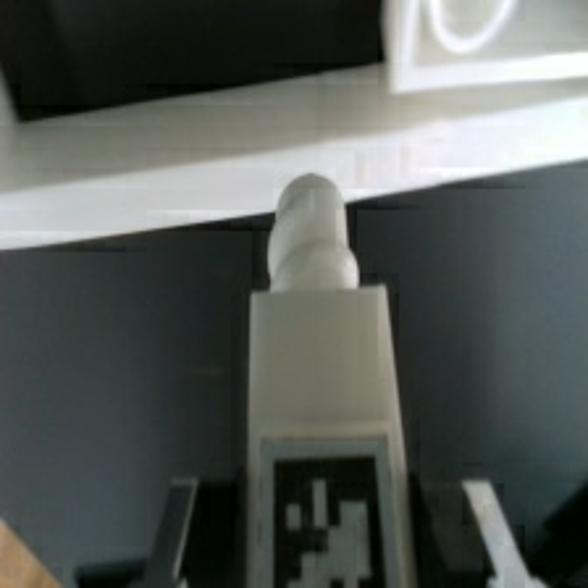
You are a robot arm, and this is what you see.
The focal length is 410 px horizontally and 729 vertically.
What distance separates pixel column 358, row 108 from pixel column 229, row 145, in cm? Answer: Straight line: 5.8 cm.
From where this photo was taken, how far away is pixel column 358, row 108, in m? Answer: Somewhere near 0.187 m.
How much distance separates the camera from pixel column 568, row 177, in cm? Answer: 22.9 cm from the camera.
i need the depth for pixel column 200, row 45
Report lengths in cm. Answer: 19.0 cm or so.
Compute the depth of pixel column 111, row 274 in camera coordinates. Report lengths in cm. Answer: 25.5 cm from the camera.
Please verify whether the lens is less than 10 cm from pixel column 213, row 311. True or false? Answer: false
